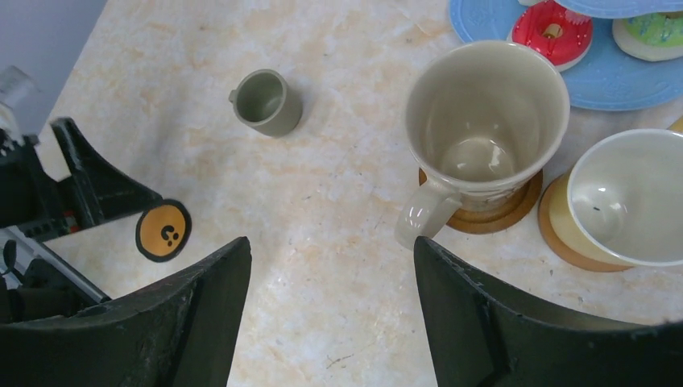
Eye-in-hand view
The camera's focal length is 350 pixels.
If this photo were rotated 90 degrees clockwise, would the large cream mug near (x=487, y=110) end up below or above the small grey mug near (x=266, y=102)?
Below.
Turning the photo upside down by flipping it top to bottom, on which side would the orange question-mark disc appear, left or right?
Left.
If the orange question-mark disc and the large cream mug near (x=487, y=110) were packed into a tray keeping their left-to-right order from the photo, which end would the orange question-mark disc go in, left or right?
Left.
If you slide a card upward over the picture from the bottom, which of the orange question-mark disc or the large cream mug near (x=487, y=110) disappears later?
The large cream mug.
